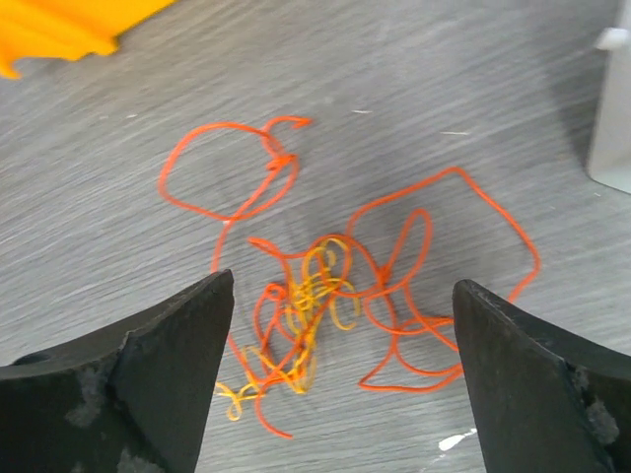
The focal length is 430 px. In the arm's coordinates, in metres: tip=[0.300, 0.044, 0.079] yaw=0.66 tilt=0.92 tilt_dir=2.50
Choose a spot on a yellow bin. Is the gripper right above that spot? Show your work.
Yellow bin: pixel (11, 29)
Spot straight below the gripper: (386, 271)
Gap right in the image ≈ -0.177 m
Gap up in the image ≈ 0.120 m
Image right, in the arm's axes = (cos(yaw), sin(yaw)) = (cos(0.66), sin(0.66)) = (0.790, 0.613)
Image up, in the arm's axes = (-sin(yaw), cos(yaw)) = (-0.613, 0.790)
Move = gap right × image right + gap up × image up = -0.177 × (0.790, 0.613) + 0.120 × (-0.613, 0.790) = (-0.213, -0.014) m
New position = tip + move = (0.300, 0.044) + (-0.213, -0.014) = (0.087, 0.030) m
Length of the move = √((-0.213)² + (-0.014)²) = 0.213 m
Lined up (within 0.02 m)? 0.213 ≥ 0.02, so no
